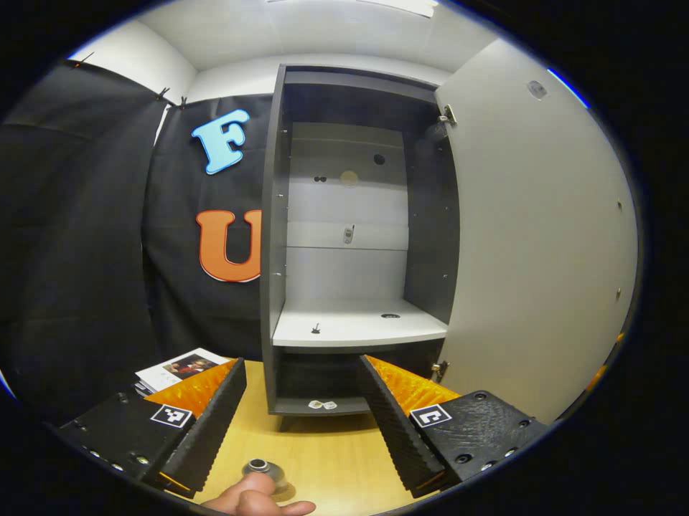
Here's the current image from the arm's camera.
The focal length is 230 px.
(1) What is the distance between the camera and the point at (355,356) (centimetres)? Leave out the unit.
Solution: 61.7
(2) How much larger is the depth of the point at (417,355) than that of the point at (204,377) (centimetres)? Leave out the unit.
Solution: 41.3
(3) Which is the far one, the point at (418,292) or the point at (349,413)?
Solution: point at (418,292)
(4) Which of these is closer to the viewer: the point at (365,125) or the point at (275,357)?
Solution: point at (275,357)
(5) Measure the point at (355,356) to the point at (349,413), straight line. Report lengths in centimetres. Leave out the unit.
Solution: 25.3
